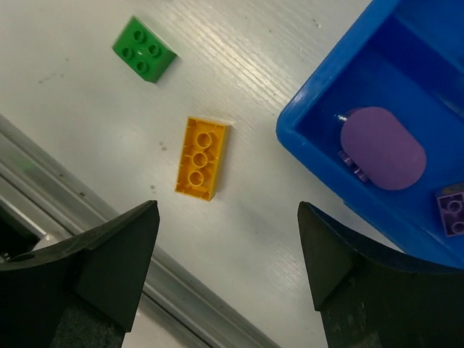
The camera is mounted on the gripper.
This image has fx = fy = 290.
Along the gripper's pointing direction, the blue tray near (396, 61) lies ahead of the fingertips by 10.6 centimetres.
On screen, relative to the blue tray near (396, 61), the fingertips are lower.
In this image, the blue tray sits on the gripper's right.
